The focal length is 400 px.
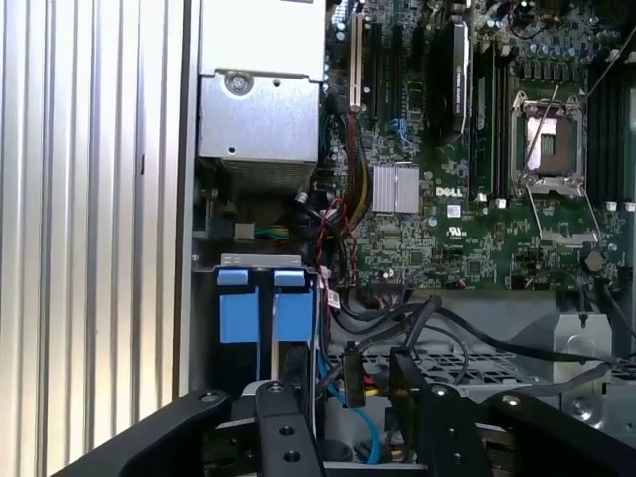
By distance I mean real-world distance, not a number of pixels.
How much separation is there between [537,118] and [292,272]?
31.3 cm

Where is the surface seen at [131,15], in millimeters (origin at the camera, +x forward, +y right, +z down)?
(359, -171, -211)

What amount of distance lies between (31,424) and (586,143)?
1.905 ft

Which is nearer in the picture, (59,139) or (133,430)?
(133,430)

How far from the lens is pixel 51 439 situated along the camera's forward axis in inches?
13.47

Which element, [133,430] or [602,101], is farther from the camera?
[602,101]

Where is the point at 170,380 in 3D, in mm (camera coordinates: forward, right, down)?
(356, -133, 124)

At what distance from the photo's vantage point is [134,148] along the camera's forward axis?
35.8 centimetres

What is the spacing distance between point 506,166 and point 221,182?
0.272 m

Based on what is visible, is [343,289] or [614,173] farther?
[614,173]

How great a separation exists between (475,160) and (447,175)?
0.028 m

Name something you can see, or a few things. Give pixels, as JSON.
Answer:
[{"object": "small black wire connector", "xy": [353, 367]}]

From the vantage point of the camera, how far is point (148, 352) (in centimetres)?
35.5

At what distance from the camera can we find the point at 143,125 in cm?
35.9

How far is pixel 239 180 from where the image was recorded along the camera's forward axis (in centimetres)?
27.0

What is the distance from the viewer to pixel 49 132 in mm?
346

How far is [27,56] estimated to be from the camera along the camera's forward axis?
0.345m

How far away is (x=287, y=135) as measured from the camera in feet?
0.684
